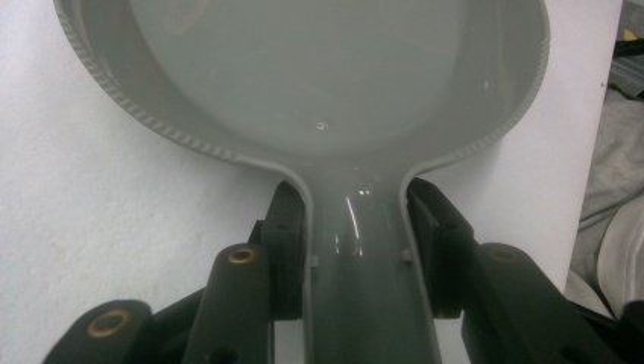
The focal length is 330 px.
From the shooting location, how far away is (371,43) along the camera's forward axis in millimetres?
143

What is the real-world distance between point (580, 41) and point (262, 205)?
192 mm

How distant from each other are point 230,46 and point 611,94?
369 millimetres

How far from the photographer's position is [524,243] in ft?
0.432

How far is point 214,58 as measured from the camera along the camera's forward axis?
119 mm

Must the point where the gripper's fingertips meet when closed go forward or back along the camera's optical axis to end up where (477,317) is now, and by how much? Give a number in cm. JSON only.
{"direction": "back", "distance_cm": 5.3}

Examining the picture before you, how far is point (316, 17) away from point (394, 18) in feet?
0.128

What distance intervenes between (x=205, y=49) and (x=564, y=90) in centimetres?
16.9

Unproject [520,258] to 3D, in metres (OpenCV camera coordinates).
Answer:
(0.040, 0.015, 0.066)

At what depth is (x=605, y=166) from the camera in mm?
287

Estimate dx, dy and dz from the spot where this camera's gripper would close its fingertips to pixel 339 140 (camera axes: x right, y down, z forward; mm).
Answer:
(-4, -22, 2)

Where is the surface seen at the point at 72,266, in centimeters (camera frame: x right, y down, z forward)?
(-8.1, 2.7, 10.6)

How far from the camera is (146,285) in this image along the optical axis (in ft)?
0.351

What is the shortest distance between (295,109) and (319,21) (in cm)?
5.0

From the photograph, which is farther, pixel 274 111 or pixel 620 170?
pixel 620 170

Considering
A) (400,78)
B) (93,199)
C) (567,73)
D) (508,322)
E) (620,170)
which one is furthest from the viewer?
(620,170)

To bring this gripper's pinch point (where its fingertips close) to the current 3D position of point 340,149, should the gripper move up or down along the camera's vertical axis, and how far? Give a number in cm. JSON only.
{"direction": "up", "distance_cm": 1.9}

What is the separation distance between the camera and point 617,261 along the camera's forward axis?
249 millimetres

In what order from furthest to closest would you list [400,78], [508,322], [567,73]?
[567,73] > [400,78] > [508,322]

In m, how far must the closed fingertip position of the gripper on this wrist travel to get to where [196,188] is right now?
0.056

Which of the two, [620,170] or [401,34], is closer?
[401,34]

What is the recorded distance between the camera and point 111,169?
117 millimetres

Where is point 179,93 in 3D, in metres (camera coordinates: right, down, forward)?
(-0.046, -0.029, 0.107)

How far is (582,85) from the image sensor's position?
16.6 centimetres

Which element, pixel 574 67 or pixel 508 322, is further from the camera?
pixel 574 67

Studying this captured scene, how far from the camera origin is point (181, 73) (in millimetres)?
112

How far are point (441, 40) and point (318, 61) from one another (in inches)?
2.51
